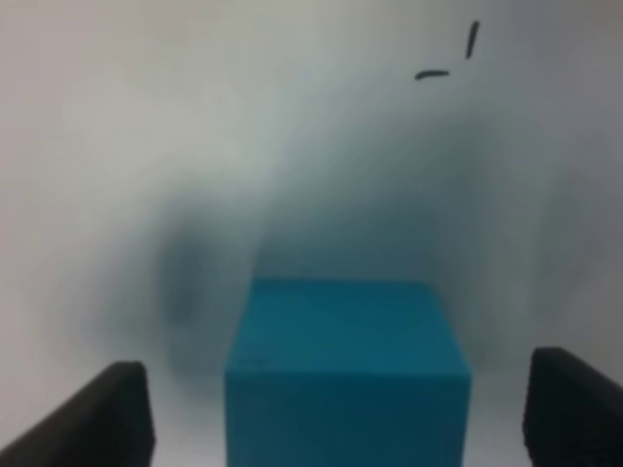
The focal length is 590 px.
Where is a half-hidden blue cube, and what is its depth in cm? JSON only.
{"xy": [346, 330], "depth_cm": 11.2}
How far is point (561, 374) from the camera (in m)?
0.103
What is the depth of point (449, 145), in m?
0.128
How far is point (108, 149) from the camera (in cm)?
12.8
